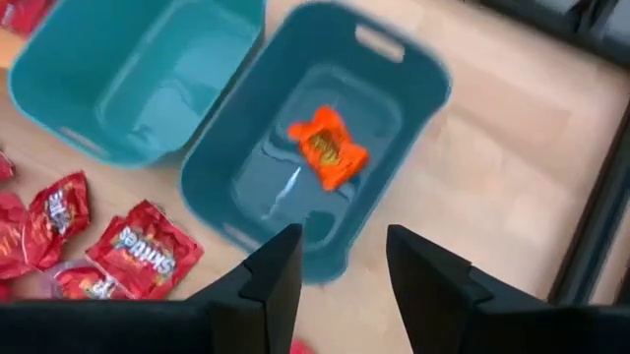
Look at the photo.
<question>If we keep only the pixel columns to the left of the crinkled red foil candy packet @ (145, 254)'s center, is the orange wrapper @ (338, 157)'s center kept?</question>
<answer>No.</answer>
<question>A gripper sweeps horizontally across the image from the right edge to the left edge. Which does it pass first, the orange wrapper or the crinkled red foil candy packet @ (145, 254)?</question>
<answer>The orange wrapper.</answer>
